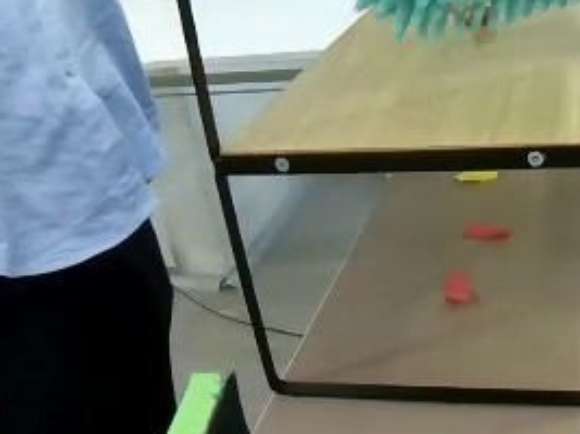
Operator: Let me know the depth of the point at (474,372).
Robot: The camera is 17.9 inches from the point at (474,372).
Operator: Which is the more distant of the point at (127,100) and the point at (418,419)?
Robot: The point at (127,100), by depth.
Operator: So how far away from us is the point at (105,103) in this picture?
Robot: It's about 28.4 inches away.
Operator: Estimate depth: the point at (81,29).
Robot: Close to 27.3 inches.
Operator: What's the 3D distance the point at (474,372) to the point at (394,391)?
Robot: The distance is about 2.0 inches.
